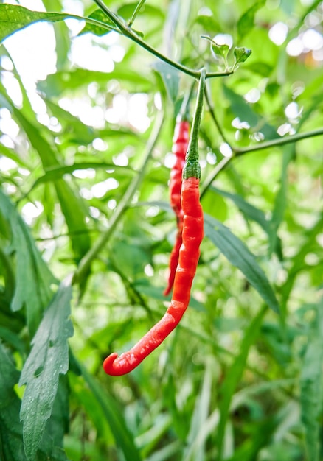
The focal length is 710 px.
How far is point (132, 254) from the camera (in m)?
0.536
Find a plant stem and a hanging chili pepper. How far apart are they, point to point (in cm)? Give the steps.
Plant stem: pixel (122, 205), depth ≈ 49.2 cm
Hanging chili pepper: pixel (183, 261), depth ≈ 34.2 cm
Gap across the image ≈ 5.0 cm
Depth gap = 49.2 − 34.2 = 15.0 cm
Total distance = √(gap across the image² + depth gap²) = √(5.0² + 15.0²) = 15.8 cm
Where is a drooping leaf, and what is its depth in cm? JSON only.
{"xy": [240, 259], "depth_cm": 40.1}
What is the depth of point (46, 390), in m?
0.346
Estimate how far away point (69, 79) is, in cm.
57.8
